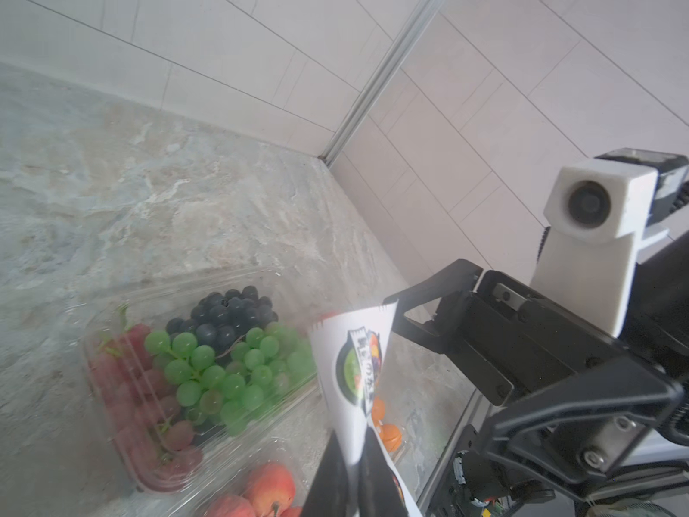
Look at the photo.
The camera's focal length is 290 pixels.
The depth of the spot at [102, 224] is 32.9 centimeters.
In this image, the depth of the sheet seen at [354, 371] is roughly 8.4 centimeters.
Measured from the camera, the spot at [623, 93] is 50.4 centimeters away.
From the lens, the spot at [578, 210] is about 15.1 centimeters away.
